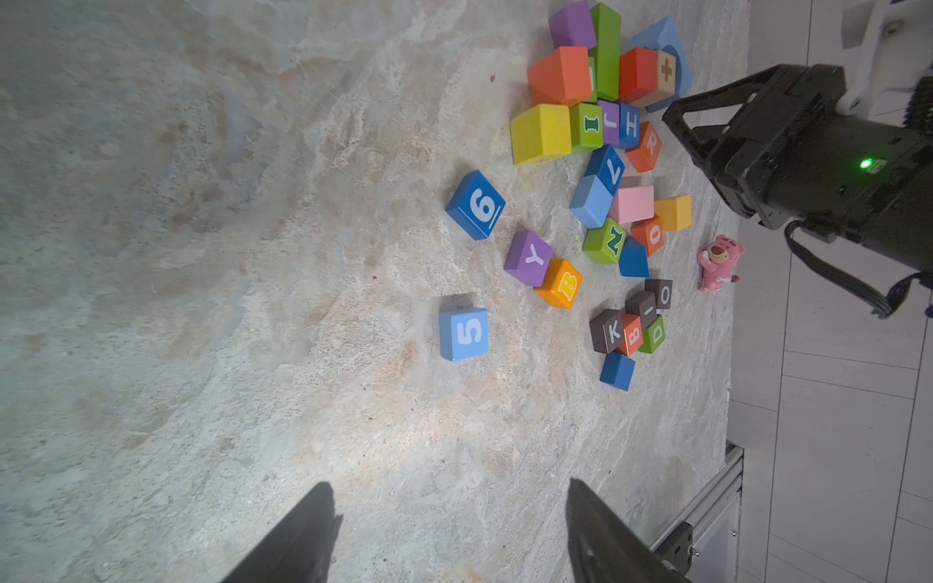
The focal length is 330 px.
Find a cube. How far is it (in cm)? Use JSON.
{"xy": [464, 324], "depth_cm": 21.0}
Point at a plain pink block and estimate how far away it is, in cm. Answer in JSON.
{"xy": [633, 203], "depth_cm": 29.9}
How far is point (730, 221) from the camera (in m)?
0.466
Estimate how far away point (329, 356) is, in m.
0.181
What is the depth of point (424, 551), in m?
0.229
